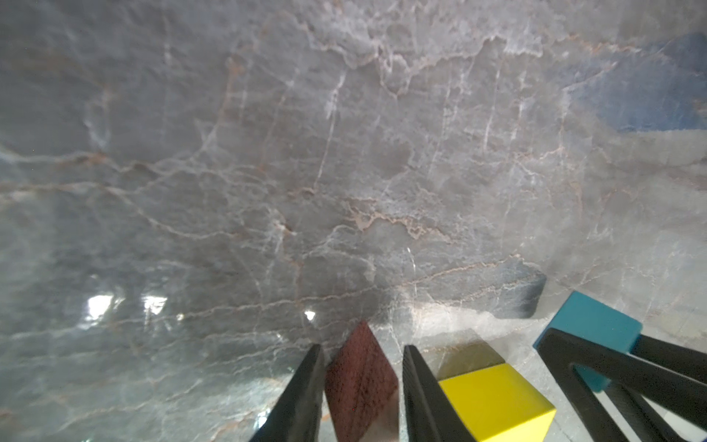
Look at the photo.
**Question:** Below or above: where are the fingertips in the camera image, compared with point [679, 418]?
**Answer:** The fingertips appear above point [679, 418] in the camera image.

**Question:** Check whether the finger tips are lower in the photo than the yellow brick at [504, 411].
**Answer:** No.

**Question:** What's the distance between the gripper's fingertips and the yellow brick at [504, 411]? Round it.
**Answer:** The fingertips are 8 cm from the yellow brick at [504, 411].

